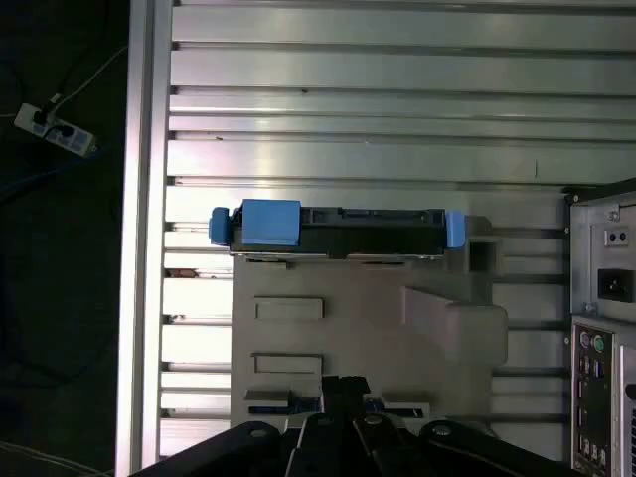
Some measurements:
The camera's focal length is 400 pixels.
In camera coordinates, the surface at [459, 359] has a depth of 19 cm.
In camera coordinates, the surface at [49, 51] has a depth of 116 cm.
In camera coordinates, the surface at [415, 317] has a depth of 29 cm.
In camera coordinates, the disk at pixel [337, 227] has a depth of 18 cm.
